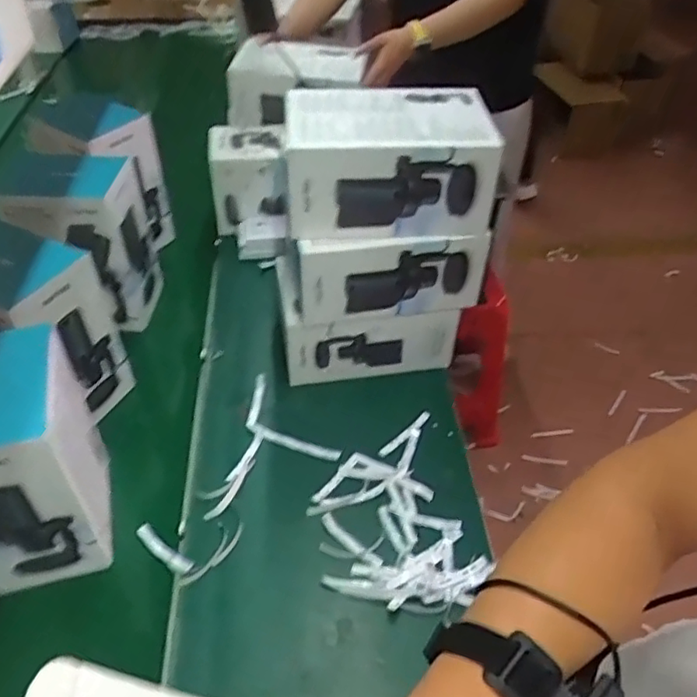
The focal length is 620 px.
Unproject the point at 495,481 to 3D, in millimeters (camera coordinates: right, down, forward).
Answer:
(396, 356, 1654)

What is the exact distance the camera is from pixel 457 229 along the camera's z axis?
731mm

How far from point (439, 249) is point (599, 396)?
128.4cm

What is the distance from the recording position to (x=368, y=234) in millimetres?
728

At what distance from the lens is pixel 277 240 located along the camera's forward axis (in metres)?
1.054

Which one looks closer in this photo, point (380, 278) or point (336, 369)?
point (380, 278)

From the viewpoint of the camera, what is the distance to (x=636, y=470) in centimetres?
36.2

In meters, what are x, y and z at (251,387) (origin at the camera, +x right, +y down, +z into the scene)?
(-0.134, 0.054, 0.855)

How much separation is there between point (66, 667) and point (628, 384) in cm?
182.7

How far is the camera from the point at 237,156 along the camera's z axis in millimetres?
1007

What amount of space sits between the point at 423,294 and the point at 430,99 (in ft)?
0.763

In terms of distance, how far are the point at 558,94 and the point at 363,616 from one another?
2.276 metres

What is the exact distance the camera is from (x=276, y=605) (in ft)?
2.142

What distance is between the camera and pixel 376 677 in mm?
598

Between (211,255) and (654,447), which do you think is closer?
(654,447)

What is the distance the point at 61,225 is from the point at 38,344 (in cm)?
27.7

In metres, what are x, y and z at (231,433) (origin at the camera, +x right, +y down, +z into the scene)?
(-0.151, 0.110, 0.796)

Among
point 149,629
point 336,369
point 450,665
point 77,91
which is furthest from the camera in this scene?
point 77,91

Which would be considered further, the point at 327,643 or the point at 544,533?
the point at 327,643

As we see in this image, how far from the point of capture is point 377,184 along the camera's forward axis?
67.2 cm

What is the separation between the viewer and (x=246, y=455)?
0.779 metres

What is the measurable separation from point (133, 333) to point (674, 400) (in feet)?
5.084

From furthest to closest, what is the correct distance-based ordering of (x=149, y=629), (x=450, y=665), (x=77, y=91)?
(x=77, y=91) > (x=149, y=629) > (x=450, y=665)
